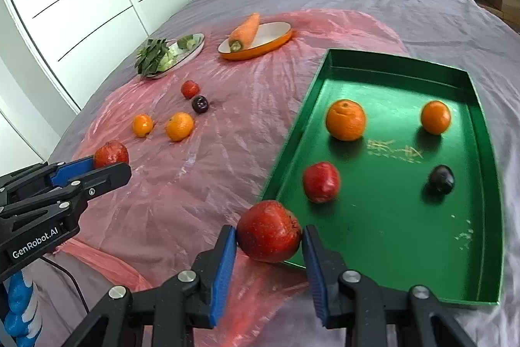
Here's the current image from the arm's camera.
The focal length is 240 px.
Input: Would you be wrong to say the green tray located at column 405, row 239 is in neither the centre nor the right of the picture?
Output: yes
Input: If you stood beside the camera facing the same way as the lens, which side is the green tray located at column 405, row 239 on, right or left?
Output: right
